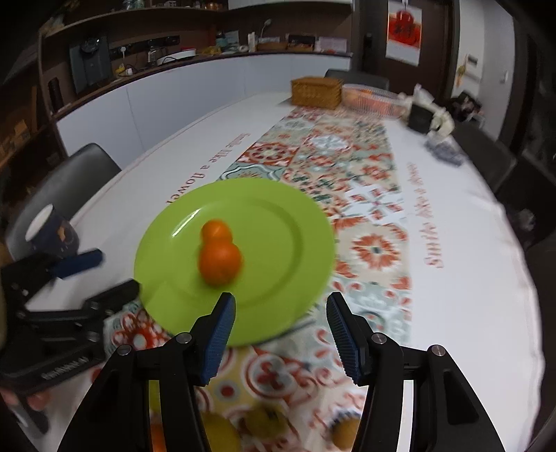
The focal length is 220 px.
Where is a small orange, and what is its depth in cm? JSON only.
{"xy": [215, 229], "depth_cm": 19.9}
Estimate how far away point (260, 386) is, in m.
0.141
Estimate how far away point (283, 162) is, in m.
0.359
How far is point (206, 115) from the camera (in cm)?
61.3
